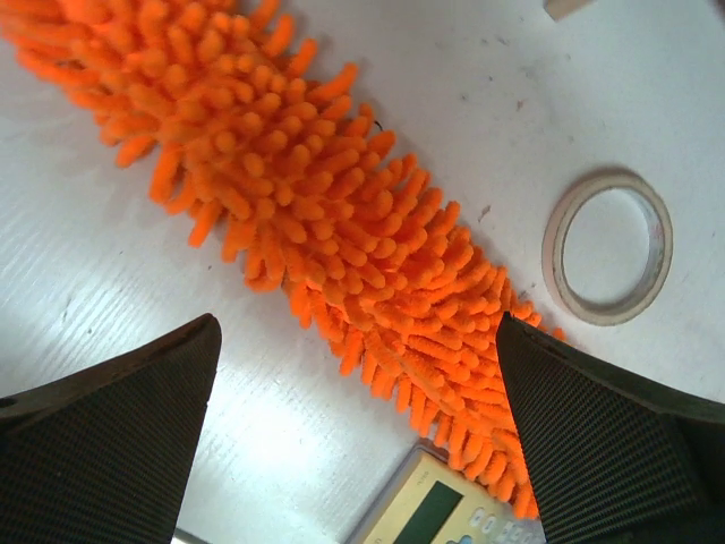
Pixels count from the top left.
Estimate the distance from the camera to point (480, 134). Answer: Relative to the camera, point (480, 134) sits at a depth of 0.244 meters.
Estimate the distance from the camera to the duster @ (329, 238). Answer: Relative to the camera, the duster @ (329, 238) sits at a depth of 0.181 meters.
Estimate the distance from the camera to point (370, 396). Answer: Relative to the camera, point (370, 396) sits at a depth of 0.248 meters.
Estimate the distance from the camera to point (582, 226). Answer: Relative to the camera, point (582, 226) sits at a depth of 0.272 meters.
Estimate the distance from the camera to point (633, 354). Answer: Relative to the camera, point (633, 354) sits at a depth of 0.298 meters.
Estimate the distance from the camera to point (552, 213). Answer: Relative to the camera, point (552, 213) sits at a depth of 0.264 meters.
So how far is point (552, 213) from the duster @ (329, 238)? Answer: The direct distance between point (552, 213) and the duster @ (329, 238) works out to 0.152 meters.
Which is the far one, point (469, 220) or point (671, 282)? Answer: Out of point (469, 220) and point (671, 282), the one further from the camera is point (671, 282).
